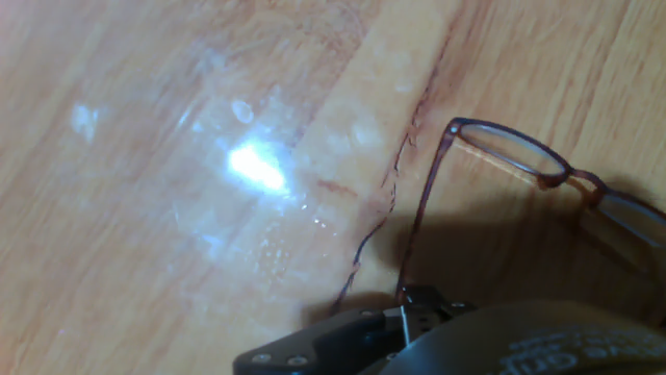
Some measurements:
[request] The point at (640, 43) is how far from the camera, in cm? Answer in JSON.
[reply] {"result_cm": 23.5}
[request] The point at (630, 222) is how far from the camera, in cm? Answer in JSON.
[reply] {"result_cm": 23.3}
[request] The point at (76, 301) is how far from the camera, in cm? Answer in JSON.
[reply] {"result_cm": 22.0}
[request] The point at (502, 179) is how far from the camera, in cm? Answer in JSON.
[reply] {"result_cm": 23.1}
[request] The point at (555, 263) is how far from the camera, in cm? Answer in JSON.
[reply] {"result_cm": 23.1}
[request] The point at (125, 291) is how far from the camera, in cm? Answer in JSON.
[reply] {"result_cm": 22.1}
